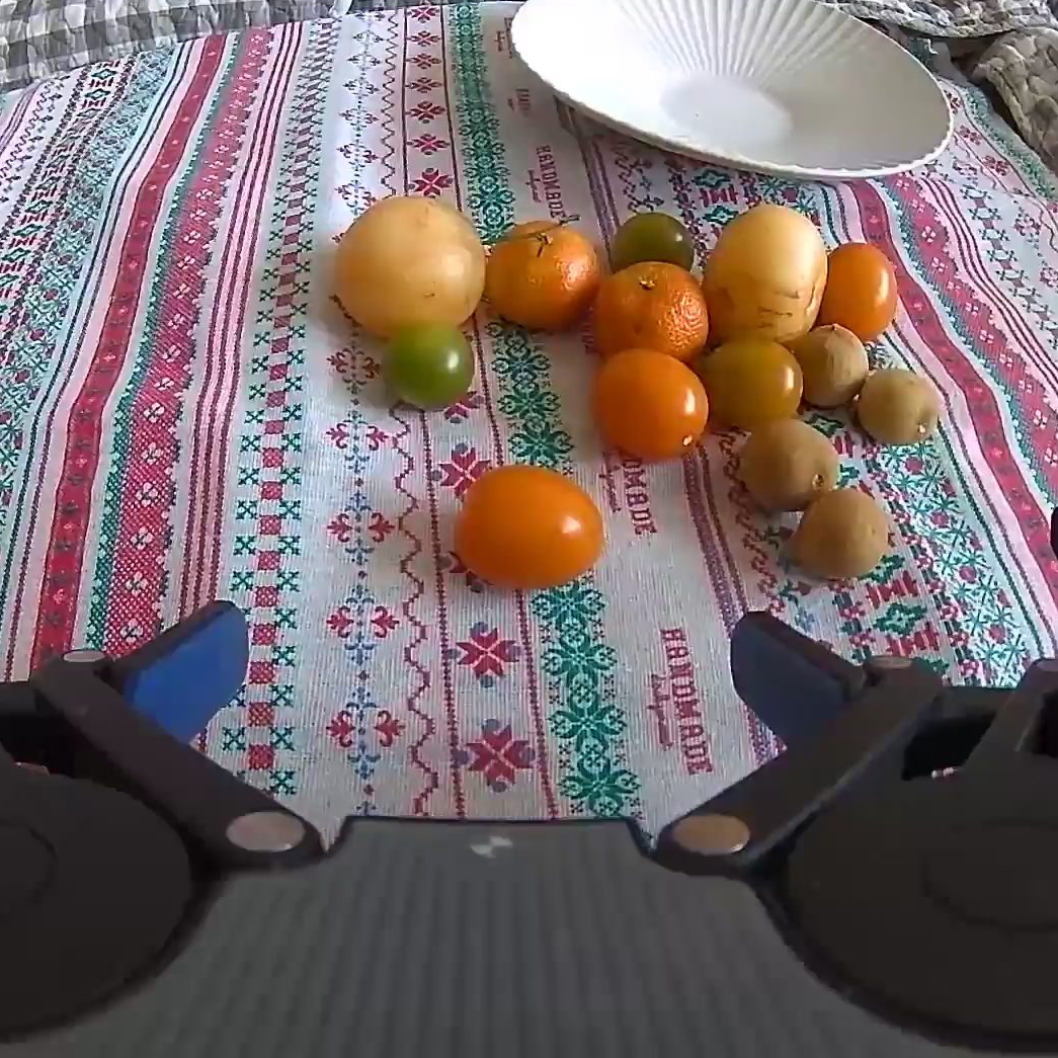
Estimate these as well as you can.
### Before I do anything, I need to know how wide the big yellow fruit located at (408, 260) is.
~0.049 m

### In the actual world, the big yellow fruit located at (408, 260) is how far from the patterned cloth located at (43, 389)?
~0.142 m

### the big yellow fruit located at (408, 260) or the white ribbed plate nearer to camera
the big yellow fruit

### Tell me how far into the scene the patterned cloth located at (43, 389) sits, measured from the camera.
~0.239 m

